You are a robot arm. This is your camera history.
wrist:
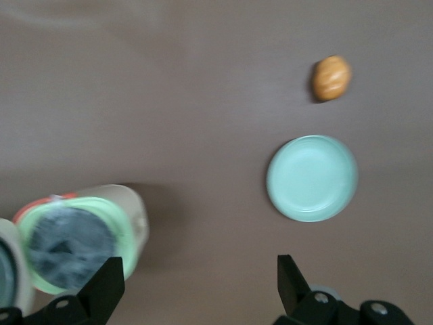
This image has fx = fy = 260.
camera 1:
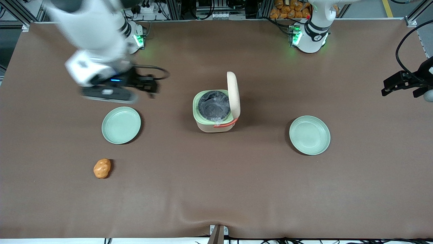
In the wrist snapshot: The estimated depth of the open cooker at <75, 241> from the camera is 14.9 inches.
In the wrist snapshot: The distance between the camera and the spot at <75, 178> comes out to 22.7 inches.
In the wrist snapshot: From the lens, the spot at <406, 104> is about 23.3 inches away.
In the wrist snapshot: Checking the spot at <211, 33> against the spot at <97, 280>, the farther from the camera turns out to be the spot at <211, 33>.
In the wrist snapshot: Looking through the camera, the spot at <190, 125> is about 22.6 inches away.
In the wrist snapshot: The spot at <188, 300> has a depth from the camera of 24.8 inches.
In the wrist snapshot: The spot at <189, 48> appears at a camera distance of 21.7 inches.
